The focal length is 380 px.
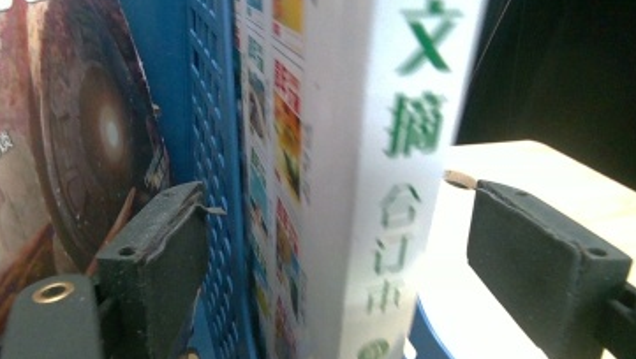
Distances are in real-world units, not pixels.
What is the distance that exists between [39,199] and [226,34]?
0.255 ft

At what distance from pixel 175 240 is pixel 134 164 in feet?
0.345

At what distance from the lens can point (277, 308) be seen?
0.396 ft

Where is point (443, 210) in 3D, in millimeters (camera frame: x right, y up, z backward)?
(139, -35, -433)

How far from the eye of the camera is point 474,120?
1574 mm

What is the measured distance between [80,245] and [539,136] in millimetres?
1711

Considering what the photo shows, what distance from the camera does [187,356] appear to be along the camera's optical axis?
0.754ft

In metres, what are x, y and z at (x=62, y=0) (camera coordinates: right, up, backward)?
(-0.082, 0.058, -0.118)

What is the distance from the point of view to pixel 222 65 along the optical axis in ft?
0.455

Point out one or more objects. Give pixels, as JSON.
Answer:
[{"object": "blue divider", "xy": [207, 104]}]

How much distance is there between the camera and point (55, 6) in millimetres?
112

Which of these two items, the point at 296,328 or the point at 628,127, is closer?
the point at 296,328

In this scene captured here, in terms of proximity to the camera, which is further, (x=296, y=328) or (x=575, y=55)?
(x=575, y=55)

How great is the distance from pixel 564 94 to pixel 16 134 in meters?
1.675

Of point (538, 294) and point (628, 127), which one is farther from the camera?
point (628, 127)

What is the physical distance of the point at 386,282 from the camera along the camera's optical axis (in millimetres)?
61

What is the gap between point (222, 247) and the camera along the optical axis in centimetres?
18.3

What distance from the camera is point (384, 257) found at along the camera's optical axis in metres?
0.055
